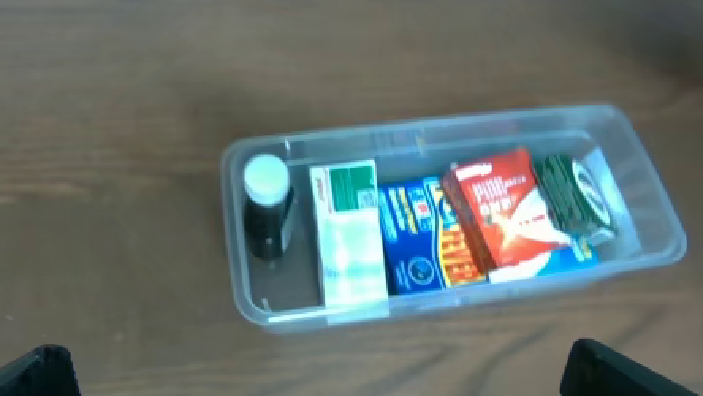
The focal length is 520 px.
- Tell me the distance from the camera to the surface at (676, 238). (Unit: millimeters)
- About 383 millimetres.
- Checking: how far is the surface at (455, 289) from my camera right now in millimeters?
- About 360 millimetres.
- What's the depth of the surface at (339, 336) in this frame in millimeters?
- About 418 millimetres.
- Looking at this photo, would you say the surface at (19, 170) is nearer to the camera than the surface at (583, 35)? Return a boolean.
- True
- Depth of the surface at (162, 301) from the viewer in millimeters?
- About 407 millimetres.
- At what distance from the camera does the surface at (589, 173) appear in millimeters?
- About 443 millimetres.
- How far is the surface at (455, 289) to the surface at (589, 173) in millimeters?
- About 173 millimetres.
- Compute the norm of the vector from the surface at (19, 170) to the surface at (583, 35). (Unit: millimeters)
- About 601 millimetres.
